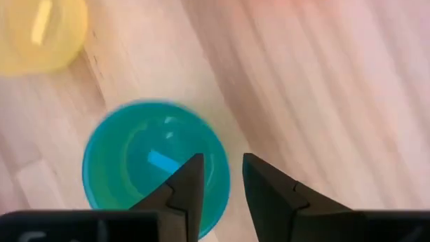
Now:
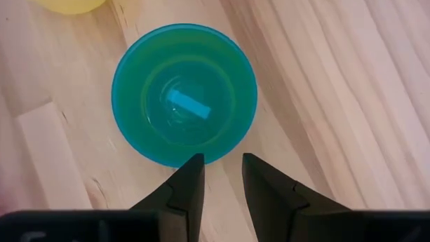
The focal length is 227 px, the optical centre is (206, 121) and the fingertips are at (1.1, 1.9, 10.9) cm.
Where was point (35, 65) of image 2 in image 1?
[23, 124]
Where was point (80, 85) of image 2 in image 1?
[65, 142]
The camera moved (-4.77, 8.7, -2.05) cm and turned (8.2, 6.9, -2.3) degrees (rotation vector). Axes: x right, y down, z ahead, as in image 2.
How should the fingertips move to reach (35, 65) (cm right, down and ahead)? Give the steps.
Same point in image 1: (23, 124)
Lens distortion: small
Corrected for the turn = (23, 124) rotated by (-8.2, -6.9, 2.3) degrees = (-30, 150)
Disparity in y = 150 − 65 = 85 px
Pixels from centre = 150 − 121 = 29 px
Depth = (focal length × move down − pixels from centre × move ahead) ÷ disparity = (227 × 8.7 − 29 × (-2.05)) ÷ 85 = (1974.9 − (-59.45)) ÷ 85 = 2034.35 ÷ 85 = 23.9 cm
Right of the camera ≈ -18.2 cm
Down from the camera ≈ -6.0 cm
Offset = (right, down, depth) − fingertips = (-18.2, -6.0, 23.9) − (1.1, 1.9, 10.9) = (-19.3, -7.9, 13.0) cm
Is that point where the fingertips would close? no
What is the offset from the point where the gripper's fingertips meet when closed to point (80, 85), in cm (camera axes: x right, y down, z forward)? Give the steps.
Same point in image 1: (65, 142)
Lens distortion: small
Corrected for the turn = (65, 142) rotated by (-8.2, -6.9, 2.3) degrees = (18, 172)
Disparity in y = 172 − 85 = 87 px
Pixels from centre = 172 − 121 = 51 px
Depth = (focal length × move down − pixels from centre × move ahead) ÷ disparity = (227 × 8.7 − 51 × (-2.05)) ÷ 87 = (1974.9 − (-104.55)) ÷ 87 = 2079.45 ÷ 87 = 23.9 cm
Right of the camera = (x − centre x) × depth ÷ focal length = (80 − 206) × 23.9 ÷ 227 = -13.3 cm
Down from the camera = (y − centre y) × depth ÷ focal length = (85 − 121) × 23.9 ÷ 227 = -3.8 cm
Offset = (right, down, depth) − fingertips = (-13.3, -3.8, 23.9) − (1.1, 1.9, 10.9) = (-14.4, -5.7, 13.0) cm
Is that point where the fingertips would close? no
